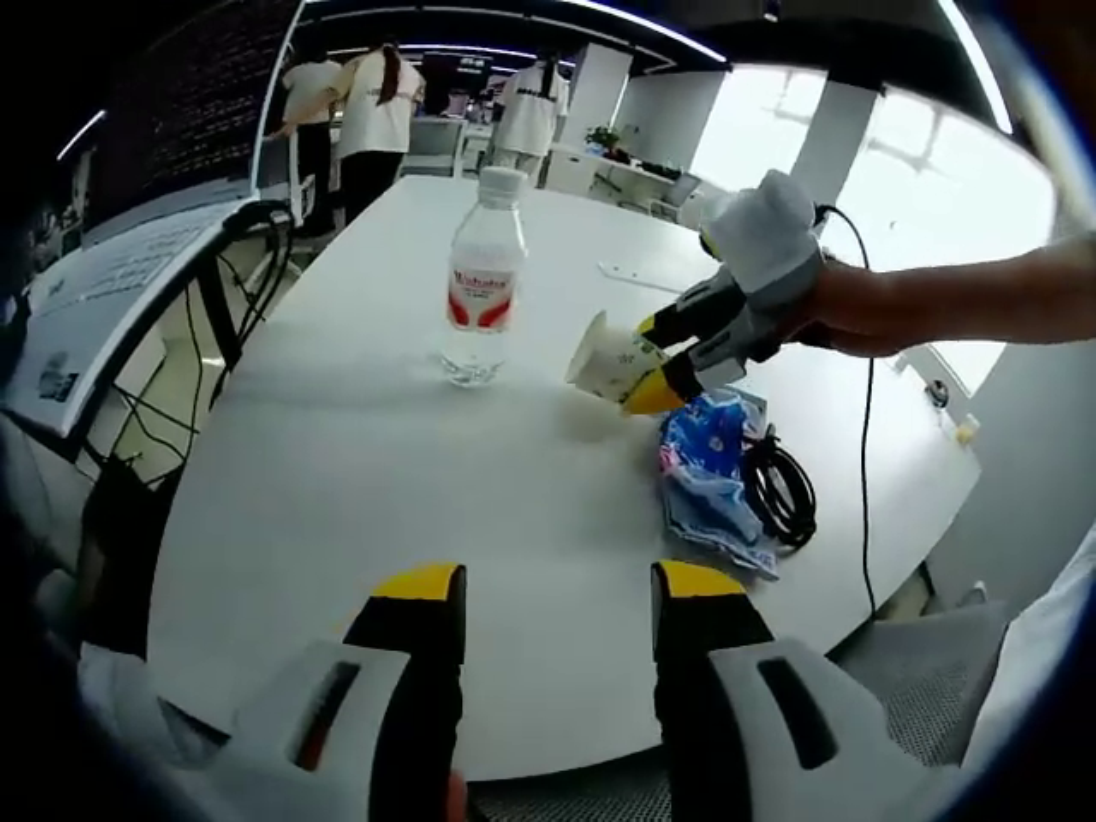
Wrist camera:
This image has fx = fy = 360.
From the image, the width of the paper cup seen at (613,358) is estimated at 2.1 inches.
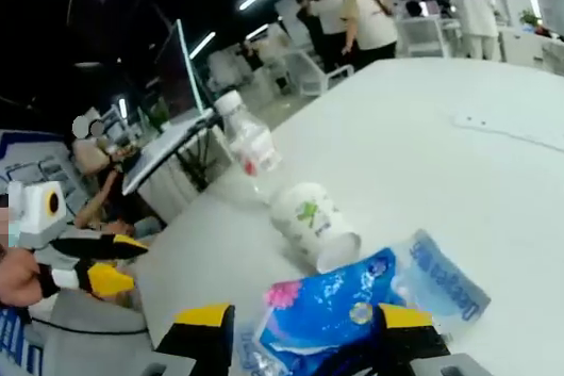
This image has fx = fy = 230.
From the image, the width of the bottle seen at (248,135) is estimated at 2.3 inches.
